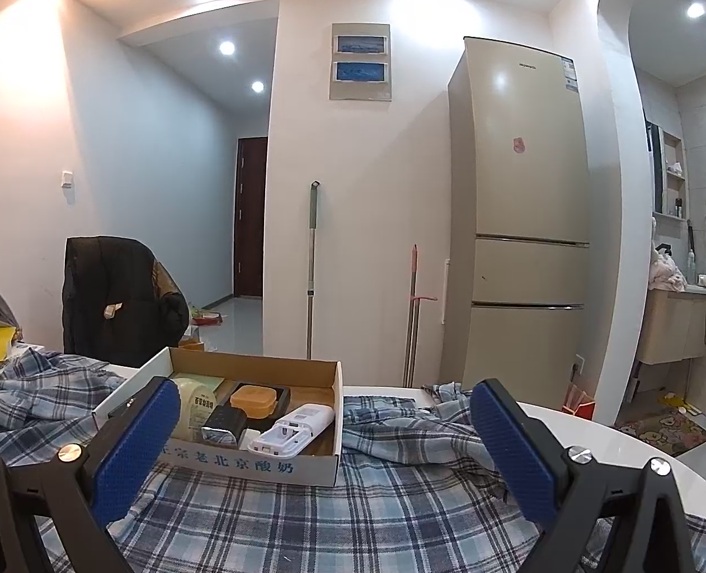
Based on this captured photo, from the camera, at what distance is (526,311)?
120.6 cm

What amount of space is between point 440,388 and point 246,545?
326 mm

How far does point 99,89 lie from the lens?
60.95 inches

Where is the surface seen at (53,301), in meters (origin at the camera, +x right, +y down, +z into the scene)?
(-1.732, 0.097, 1.443)

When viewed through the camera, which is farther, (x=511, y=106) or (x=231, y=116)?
(x=231, y=116)

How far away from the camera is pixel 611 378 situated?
1.29 metres

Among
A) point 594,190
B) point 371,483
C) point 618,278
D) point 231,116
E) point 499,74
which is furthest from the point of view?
point 231,116

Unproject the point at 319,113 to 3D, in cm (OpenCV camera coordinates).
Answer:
(-16.0, -89.1, 160.5)

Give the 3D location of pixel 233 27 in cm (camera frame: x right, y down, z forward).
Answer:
(-80.8, -186.0, 182.9)

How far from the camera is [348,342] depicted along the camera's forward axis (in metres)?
1.75

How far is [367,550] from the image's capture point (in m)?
0.19

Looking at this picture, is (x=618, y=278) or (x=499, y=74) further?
(x=618, y=278)

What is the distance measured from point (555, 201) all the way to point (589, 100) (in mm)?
793

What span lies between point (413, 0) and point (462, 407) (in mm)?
2102

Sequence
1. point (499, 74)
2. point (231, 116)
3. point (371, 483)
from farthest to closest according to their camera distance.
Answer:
point (231, 116) → point (499, 74) → point (371, 483)

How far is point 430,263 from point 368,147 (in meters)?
0.65

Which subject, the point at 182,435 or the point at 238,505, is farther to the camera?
the point at 182,435

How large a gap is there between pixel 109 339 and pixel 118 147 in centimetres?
153.7

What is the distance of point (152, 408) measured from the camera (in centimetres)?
8.1

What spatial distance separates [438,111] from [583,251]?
98.5cm

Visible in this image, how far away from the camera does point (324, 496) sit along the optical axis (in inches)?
9.81

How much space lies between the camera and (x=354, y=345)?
174.7 centimetres

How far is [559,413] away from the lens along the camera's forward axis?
382 millimetres
